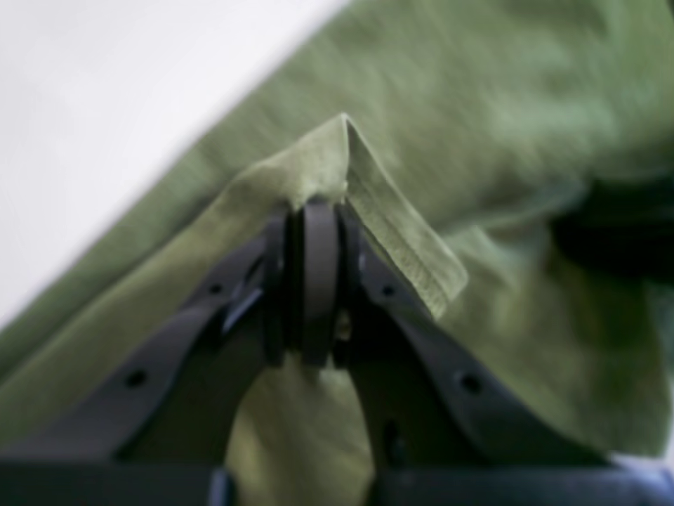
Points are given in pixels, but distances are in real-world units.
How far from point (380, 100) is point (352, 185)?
0.152 ft

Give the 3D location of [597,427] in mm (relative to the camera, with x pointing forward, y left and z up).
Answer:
(161, -104, -70)

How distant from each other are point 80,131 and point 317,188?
0.09 meters

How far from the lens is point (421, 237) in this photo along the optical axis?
0.14m

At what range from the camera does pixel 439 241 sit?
5.69 inches

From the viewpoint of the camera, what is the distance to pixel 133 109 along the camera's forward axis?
13.6cm

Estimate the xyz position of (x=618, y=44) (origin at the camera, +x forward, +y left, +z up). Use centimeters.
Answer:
(18.2, -12.6, 9.4)

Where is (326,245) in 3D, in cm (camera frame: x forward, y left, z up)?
(9.7, 0.3, 0.2)

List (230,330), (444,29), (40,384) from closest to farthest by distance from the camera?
(230,330) < (40,384) < (444,29)

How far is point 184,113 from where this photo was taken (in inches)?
5.50

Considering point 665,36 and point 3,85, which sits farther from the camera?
point 665,36

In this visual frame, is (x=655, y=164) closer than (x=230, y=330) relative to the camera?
No

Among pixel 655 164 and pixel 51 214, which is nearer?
pixel 51 214

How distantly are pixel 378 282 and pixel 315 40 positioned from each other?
112 millimetres

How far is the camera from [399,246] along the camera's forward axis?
14.0 centimetres

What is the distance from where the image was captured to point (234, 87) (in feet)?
0.47

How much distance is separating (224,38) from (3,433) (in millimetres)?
160

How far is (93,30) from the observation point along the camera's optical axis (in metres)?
0.13

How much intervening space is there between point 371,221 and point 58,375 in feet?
0.39

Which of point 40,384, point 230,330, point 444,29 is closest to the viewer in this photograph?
point 230,330

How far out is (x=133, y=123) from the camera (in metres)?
0.14

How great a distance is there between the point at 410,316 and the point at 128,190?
11.7 cm

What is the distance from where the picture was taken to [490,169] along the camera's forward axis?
16.1 cm
